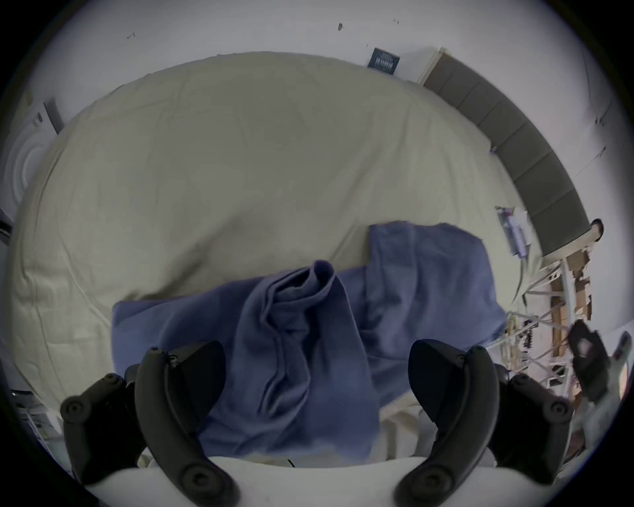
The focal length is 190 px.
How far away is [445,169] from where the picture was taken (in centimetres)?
36.4

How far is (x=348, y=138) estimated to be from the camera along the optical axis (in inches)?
11.19

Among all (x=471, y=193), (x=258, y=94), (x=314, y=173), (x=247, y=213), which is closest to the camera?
(x=247, y=213)

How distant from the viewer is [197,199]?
18.0cm

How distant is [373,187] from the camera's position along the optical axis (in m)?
0.254

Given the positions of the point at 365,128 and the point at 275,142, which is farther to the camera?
the point at 365,128

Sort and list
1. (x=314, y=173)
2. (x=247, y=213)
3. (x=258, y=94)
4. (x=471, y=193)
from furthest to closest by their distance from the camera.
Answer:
(x=471, y=193), (x=258, y=94), (x=314, y=173), (x=247, y=213)

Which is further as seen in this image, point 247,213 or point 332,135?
point 332,135

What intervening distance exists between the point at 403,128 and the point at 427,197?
0.229 metres

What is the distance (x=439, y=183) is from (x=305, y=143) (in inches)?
11.29

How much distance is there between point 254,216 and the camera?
0.191m

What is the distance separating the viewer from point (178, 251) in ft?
0.516

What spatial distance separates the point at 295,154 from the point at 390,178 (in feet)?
0.507

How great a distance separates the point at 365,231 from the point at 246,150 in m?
0.192

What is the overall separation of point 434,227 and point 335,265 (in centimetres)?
18.3

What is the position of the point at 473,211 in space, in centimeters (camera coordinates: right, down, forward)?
(38.2, -10.4, 34.6)

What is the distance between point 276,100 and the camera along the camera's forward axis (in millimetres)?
284

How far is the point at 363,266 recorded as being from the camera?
0.205 m

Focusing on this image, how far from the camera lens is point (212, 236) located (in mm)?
172

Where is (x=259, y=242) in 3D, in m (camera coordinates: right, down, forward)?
(-0.058, -0.011, 0.184)

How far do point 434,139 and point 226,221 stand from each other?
0.589m

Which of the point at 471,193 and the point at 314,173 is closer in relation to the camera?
the point at 314,173

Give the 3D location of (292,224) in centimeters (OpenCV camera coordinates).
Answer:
(-2.7, -3.2, 20.0)
